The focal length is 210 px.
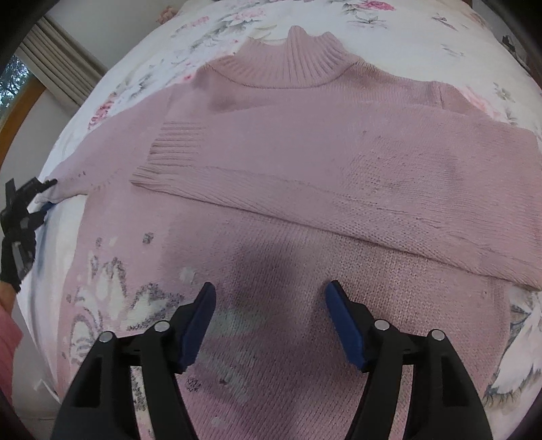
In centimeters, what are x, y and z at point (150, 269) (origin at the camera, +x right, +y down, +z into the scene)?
(-9.7, 3.2, 14.4)

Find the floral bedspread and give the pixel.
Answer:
(216, 30)

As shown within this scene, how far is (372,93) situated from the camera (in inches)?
5.63

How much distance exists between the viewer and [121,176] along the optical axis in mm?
190

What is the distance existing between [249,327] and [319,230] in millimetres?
72

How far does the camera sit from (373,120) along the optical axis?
134 millimetres

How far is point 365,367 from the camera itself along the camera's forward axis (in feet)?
0.198

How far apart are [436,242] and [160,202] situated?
8.27 inches

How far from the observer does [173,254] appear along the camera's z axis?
5.65 inches

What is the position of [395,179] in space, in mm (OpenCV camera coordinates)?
(82, -34, 117)

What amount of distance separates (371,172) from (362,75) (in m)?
0.115

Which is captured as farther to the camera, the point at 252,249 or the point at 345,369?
the point at 252,249

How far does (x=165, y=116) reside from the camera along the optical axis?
206 mm

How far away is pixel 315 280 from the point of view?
11.4 cm

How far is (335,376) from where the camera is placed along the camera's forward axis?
90mm

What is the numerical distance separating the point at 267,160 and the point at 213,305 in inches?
4.18

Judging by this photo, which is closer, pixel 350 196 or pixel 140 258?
pixel 350 196

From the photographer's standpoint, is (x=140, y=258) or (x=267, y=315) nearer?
(x=267, y=315)
